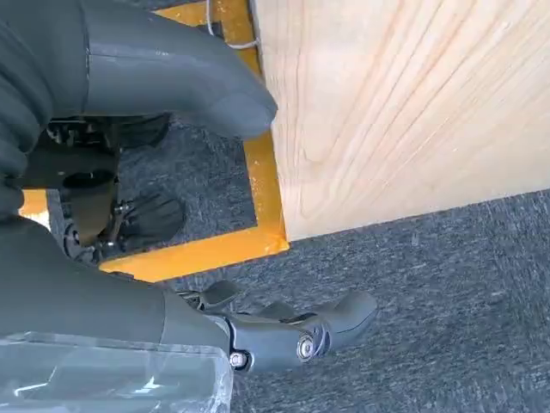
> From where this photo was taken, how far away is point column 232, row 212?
30.6 inches, roughly.
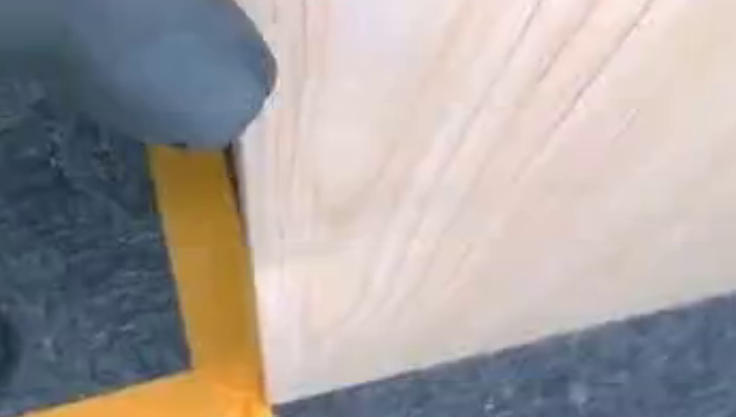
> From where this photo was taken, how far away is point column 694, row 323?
32.2 inches, roughly.
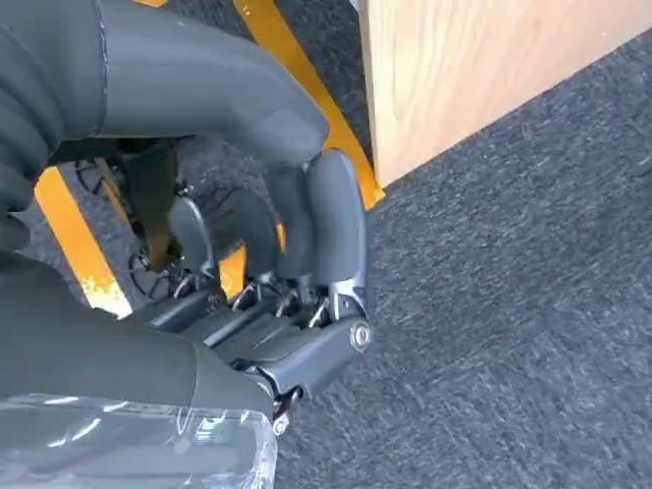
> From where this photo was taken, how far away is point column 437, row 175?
29.3 inches, roughly.
